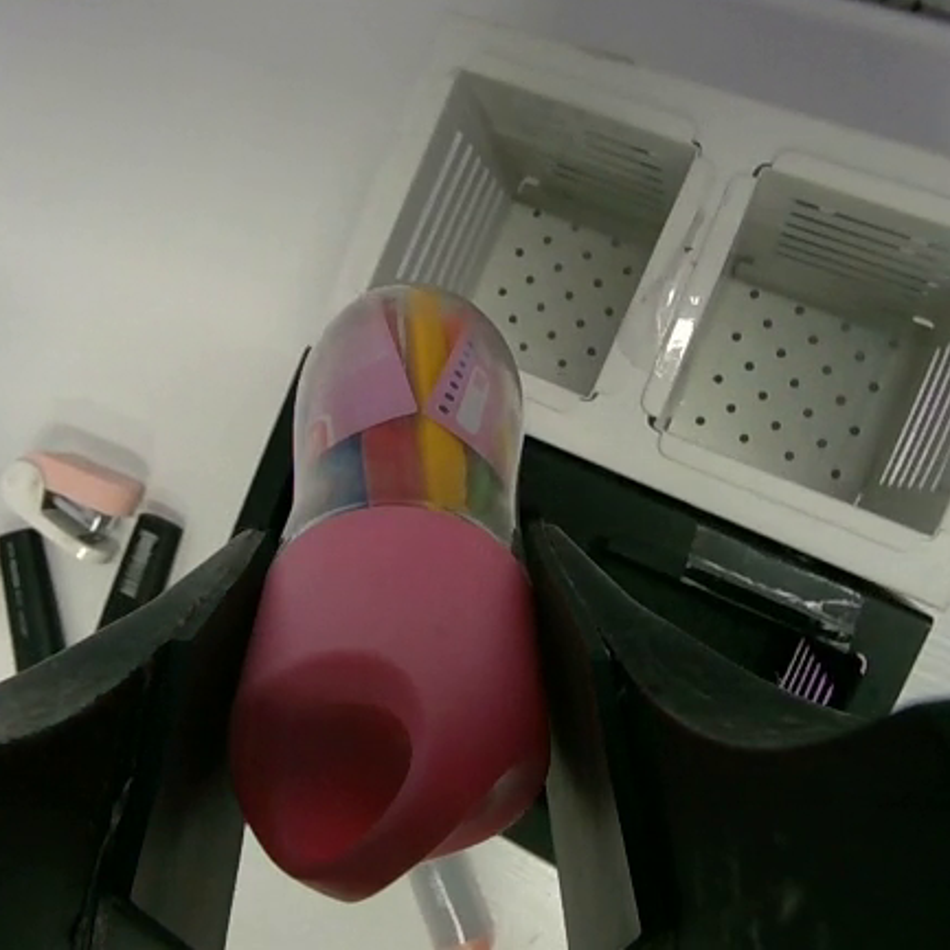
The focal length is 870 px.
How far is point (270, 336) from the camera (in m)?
0.41
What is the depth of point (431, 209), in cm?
27.6
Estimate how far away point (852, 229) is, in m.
0.24
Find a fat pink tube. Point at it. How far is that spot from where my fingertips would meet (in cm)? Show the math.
Where the fingertips would meet: at (401, 542), depth ≈ 14.9 cm
Fat pink tube: at (396, 619), depth ≈ 10.3 cm
Ahead = object depth − fingertip depth = 10.3 − 14.9 = -4.6 cm
Right of the fingertips ≈ 0.1 cm
Down from the fingertips ≈ 0.3 cm
Distance = √(ahead² + right² + down²) = √((-4.6)² + 0.1² + 0.3²) = 4.6 cm
